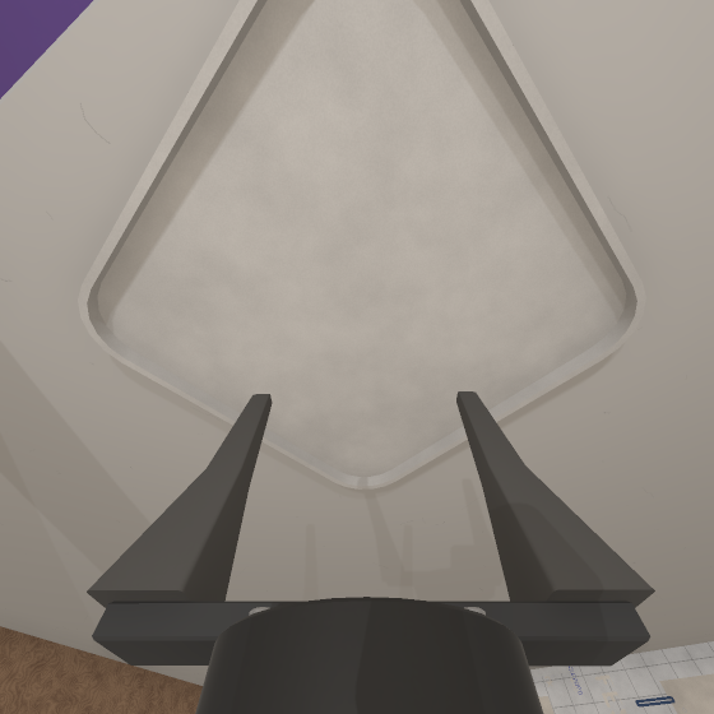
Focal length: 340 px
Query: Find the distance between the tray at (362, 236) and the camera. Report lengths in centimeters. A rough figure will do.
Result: 17 centimeters
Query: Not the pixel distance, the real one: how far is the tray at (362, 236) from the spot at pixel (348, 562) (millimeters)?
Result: 367 millimeters
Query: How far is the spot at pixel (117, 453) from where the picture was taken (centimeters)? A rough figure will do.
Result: 27 centimeters
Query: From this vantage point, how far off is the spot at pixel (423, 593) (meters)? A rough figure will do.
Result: 0.44 meters
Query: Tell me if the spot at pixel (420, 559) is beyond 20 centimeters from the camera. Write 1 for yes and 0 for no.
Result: 1
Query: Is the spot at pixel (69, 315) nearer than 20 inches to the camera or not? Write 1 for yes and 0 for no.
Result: 1
